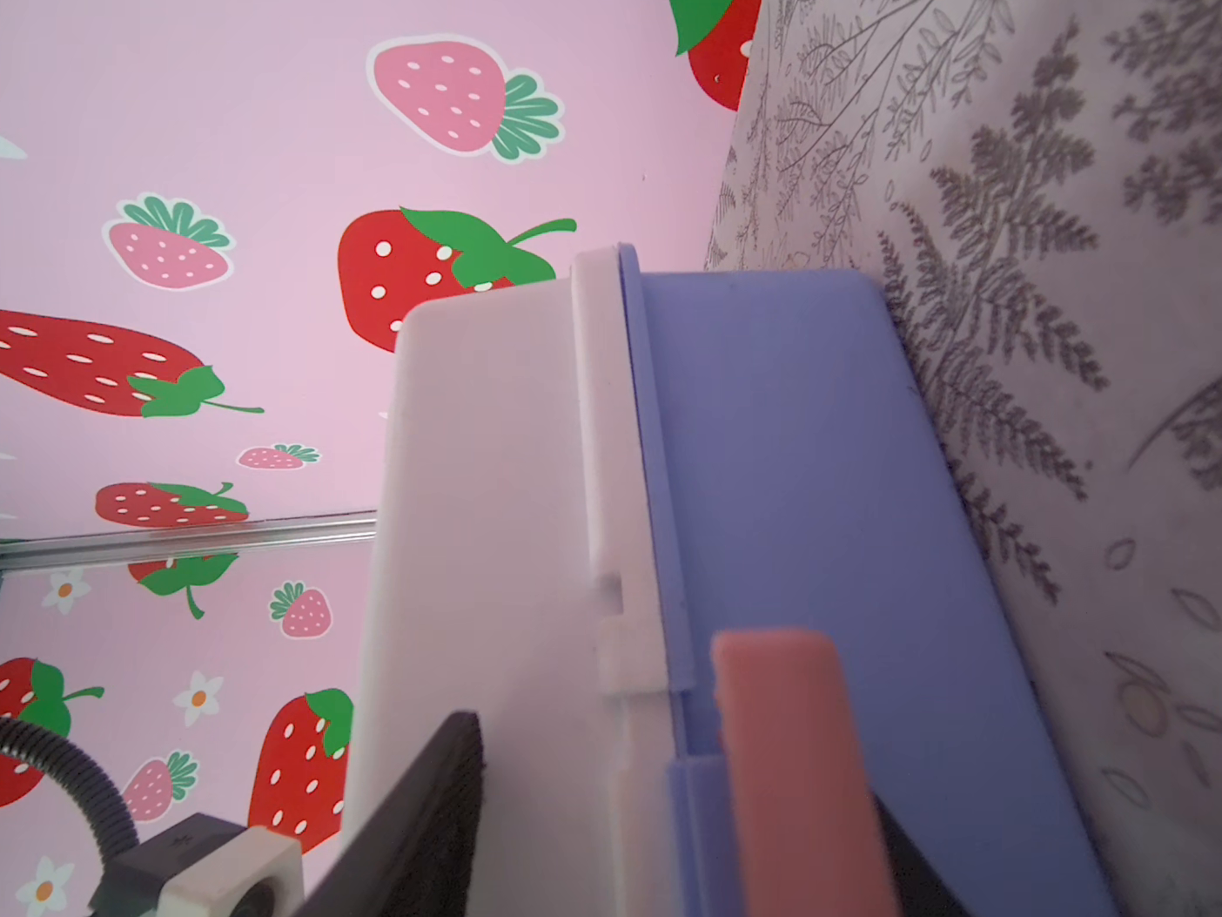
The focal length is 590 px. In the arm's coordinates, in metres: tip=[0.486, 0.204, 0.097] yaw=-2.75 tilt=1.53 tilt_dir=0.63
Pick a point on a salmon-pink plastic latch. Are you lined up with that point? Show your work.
Salmon-pink plastic latch: pixel (818, 882)
Spot straight below the gripper: (899, 732)
Error right in the image ≈ 0.026 m, after correcting for the viewing angle (in raw pixels, the point is left of the landing spot)
Error up in the image ≈ 0.035 m, after correcting for the viewing angle (in raw pixels, the point is below the landing spot)
Image right, in the arm's axes = (cos(yaw), sin(yaw)) = (cos(-2.75), sin(-2.75)) = (-0.924, -0.382)
Image up, in the arm's axes = (-sin(yaw), cos(yaw)) = (0.382, -0.924)
Move = error right · image right + error up · image up = 0.026 · (-0.924, -0.382) + 0.035 · (0.382, -0.924) = (-0.011, -0.042) m
Goal = tip + move = (0.486, 0.204) + (-0.011, -0.042) = (0.475, 0.162) m
Distance to move = √((-0.011)² + (-0.042)²) = 0.043 m
Lined up (within 0.02 m)? 0.043 ≥ 0.02, so no
